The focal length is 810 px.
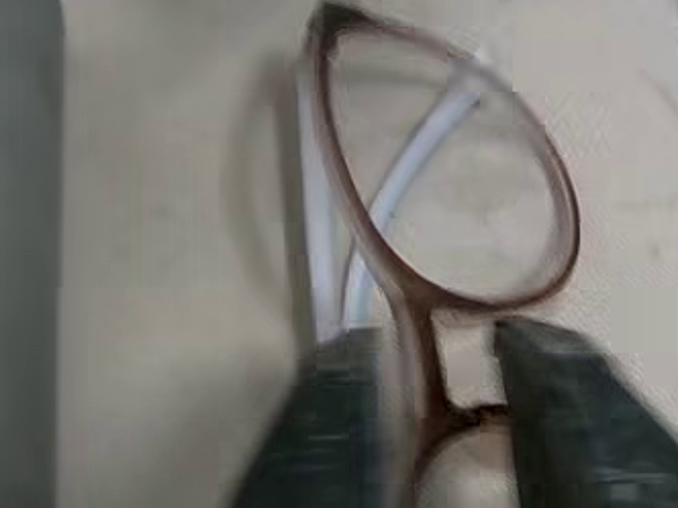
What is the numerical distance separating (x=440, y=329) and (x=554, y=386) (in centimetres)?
4.1

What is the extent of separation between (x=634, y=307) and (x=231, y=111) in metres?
0.076

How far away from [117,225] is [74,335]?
20mm

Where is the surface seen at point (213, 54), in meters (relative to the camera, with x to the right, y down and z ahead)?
(-0.023, -0.036, 0.147)

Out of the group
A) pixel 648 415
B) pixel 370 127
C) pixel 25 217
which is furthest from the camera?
pixel 370 127

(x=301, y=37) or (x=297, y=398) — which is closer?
(x=297, y=398)

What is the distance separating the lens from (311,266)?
13.2 centimetres

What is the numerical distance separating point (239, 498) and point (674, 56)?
0.387 ft

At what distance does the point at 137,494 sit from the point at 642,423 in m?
0.076

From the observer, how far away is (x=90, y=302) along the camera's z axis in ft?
0.428

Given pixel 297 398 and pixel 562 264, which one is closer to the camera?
pixel 297 398

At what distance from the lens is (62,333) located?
128 millimetres

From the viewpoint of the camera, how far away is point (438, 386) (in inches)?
4.46

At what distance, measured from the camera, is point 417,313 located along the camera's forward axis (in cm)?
11.8

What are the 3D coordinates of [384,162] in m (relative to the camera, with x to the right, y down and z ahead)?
(0.008, -0.016, 0.138)

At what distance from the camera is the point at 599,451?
7.2cm

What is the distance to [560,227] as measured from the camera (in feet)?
0.440

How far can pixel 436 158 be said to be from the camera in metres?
0.139

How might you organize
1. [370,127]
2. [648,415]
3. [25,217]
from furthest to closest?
[370,127]
[25,217]
[648,415]

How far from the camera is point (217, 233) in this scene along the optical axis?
134mm

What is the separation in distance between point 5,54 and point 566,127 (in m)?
0.092

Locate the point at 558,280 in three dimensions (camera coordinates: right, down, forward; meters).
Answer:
(0.036, 0.004, 0.131)
